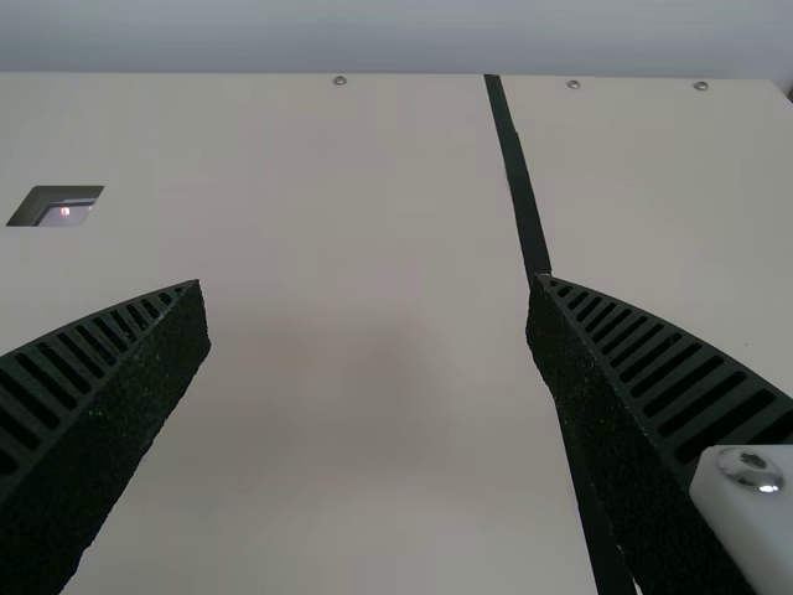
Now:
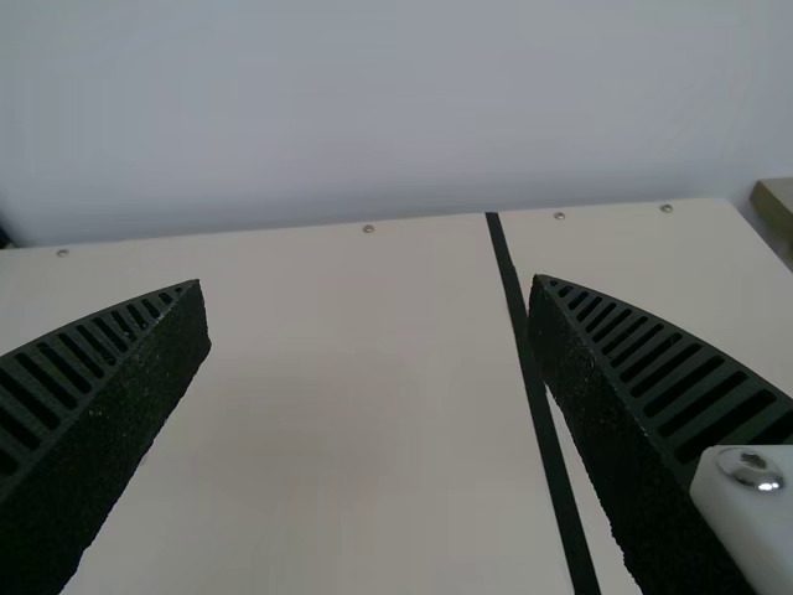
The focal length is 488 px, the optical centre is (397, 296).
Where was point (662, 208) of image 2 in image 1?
[696, 86]
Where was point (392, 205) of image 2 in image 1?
[371, 62]
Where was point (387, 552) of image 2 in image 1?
[330, 448]
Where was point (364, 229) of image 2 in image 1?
[335, 81]
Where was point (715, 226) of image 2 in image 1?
[759, 110]
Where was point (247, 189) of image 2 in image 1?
[190, 19]
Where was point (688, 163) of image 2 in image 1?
[731, 39]
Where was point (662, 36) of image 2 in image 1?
out of view
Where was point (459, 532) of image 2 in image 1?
[428, 429]
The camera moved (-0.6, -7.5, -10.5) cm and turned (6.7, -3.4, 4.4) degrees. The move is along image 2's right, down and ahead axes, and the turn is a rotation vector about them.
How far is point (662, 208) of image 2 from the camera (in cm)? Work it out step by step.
In image 1: (696, 86)
Lens distortion: small
Without the rotation = (696, 86) rotated by (-6.7, 3.4, -4.4) degrees = (707, 121)
Disparity in y = 121 − 208 = -87 px
Pixels from centre = 121 − 296 = -175 px
Depth = (focal length × move down − pixels from centre × move ahead) / disparity = (488 × (-7.5) − (-175) × (-10.5)) / (-87) = (-3660 − 1837.5) / (-87) = -5497.5 / (-87) = 63.2 cm
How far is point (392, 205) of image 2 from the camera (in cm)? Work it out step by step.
In image 1: (371, 62)
Lens distortion: small
Without the rotation = (371, 62) rotated by (-6.7, 3.4, -4.4) degrees = (386, 131)
Disparity in y = 131 − 205 = -74 px
Pixels from centre = 131 − 296 = -165 px
Depth = (focal length × move down − pixels from centre × move ahead) / disparity = (488 × (-7.5) − (-165) × (-10.5)) / (-74) = (-3660 − 1732.5) / (-74) = -5392.5 / (-74) = 72.9 cm
